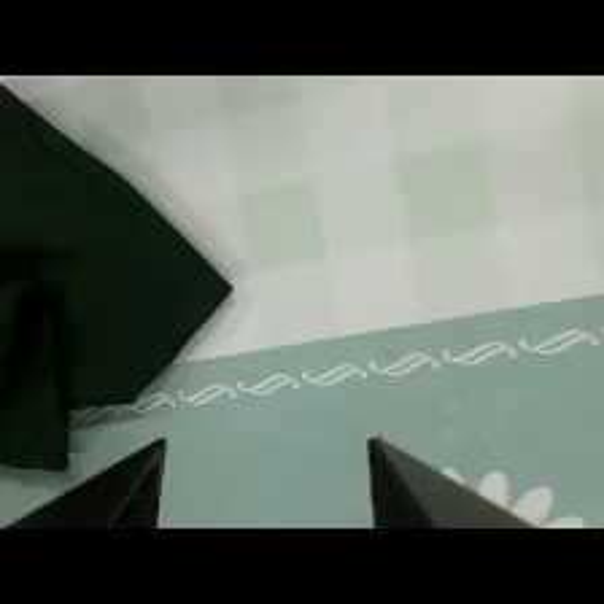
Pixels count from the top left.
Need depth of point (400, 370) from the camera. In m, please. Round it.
Roughly 0.31 m from the viewpoint.

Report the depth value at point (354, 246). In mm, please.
Maybe 303 mm.

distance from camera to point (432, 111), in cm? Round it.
Roughly 29 cm from the viewpoint.

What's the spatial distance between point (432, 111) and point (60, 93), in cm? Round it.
Just about 19 cm.

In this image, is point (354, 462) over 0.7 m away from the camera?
no

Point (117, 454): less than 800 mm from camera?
yes

